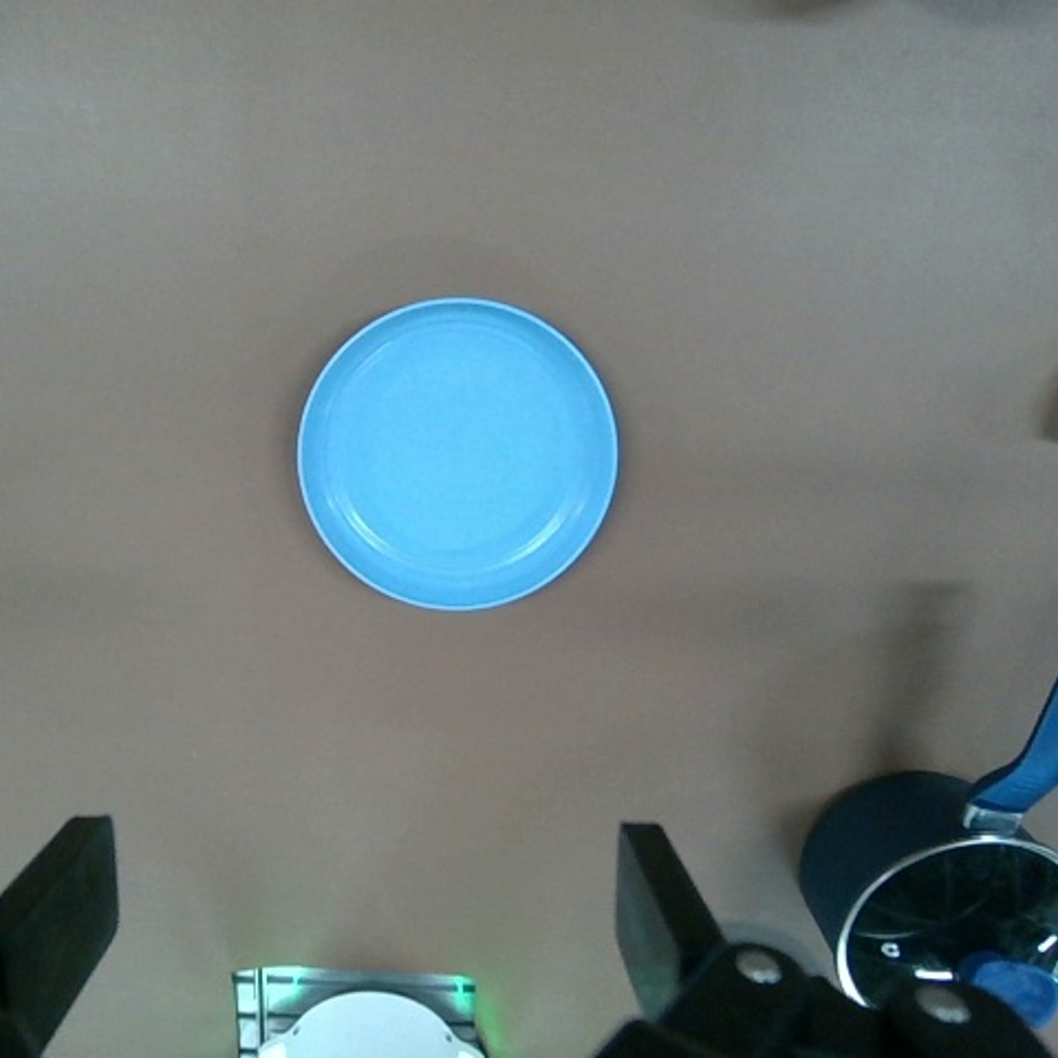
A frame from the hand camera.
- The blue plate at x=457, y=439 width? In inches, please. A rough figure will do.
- Maybe 8 in.
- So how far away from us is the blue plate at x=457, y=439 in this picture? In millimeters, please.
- The depth is 544 mm.
